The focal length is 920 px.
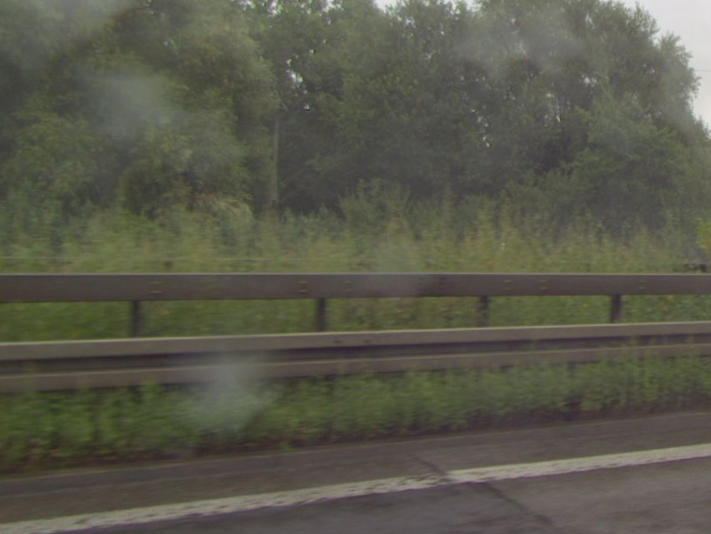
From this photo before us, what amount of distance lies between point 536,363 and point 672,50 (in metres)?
41.4

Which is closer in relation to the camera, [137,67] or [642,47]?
[137,67]

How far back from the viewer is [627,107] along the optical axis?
32.7 meters

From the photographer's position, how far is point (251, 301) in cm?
749

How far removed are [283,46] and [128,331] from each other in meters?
47.2

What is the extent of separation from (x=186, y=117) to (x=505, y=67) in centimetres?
1432

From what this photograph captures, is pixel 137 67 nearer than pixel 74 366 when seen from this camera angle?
No

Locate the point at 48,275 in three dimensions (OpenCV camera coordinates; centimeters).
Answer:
(-194, 4, 670)

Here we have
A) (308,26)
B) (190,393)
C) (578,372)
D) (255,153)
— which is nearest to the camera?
(190,393)

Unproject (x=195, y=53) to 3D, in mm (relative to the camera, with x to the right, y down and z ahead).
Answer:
(-5469, -7336, 34938)

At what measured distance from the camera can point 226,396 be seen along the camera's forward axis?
6694 millimetres

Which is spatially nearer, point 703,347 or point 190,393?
point 190,393

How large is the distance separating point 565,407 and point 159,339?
3147 millimetres

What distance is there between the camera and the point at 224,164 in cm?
3394

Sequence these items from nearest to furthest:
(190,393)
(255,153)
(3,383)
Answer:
(3,383) → (190,393) → (255,153)

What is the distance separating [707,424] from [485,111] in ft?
108

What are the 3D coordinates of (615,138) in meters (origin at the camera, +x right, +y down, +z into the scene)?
(9.53, -4.56, 33.05)

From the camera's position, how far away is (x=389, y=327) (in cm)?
705

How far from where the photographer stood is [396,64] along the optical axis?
1472 inches

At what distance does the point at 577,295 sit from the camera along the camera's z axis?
8.42 meters

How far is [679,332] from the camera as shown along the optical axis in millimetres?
7547

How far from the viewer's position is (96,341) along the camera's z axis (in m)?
6.59

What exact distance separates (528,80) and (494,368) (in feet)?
116
